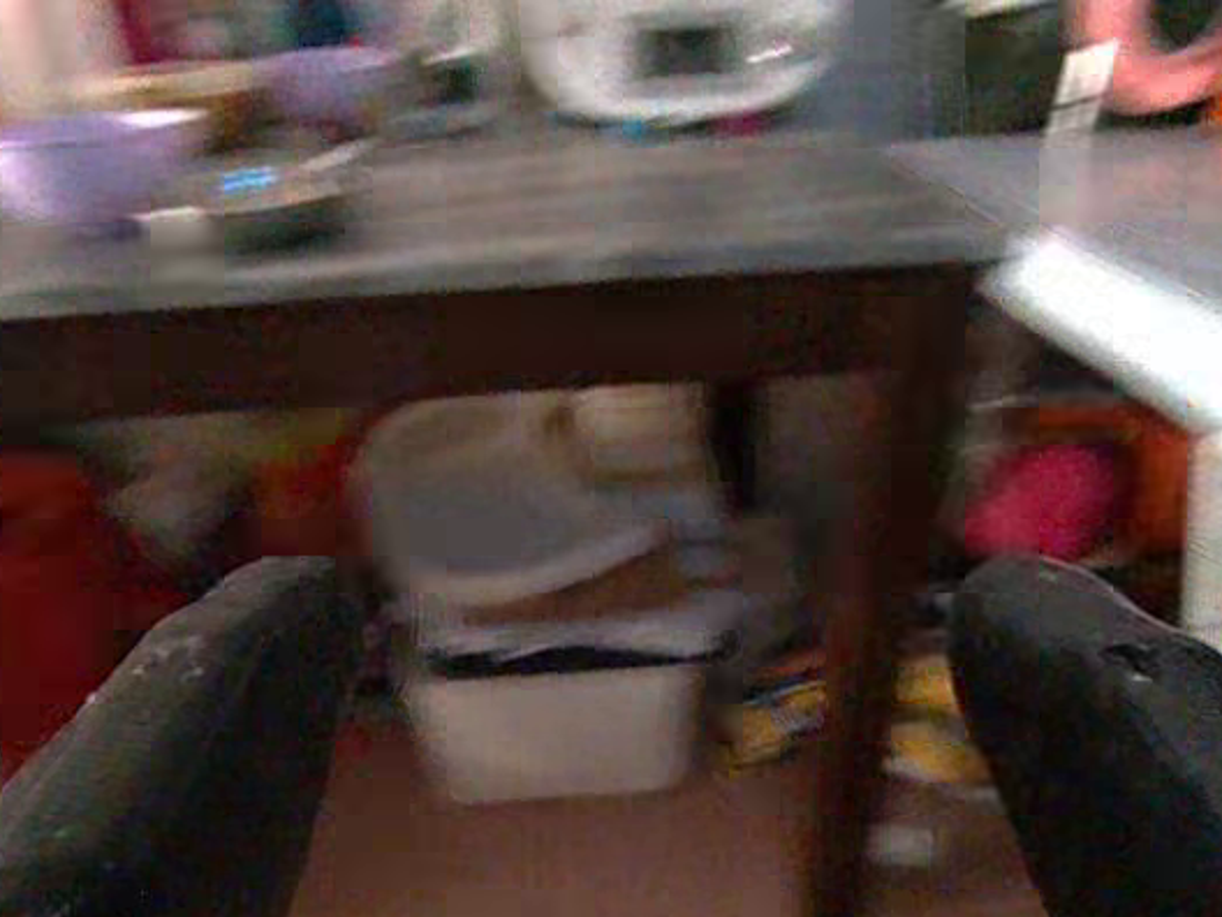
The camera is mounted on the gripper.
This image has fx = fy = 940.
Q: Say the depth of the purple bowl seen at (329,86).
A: Around 90.3 cm.
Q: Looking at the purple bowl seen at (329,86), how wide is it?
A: About 12.4 cm.
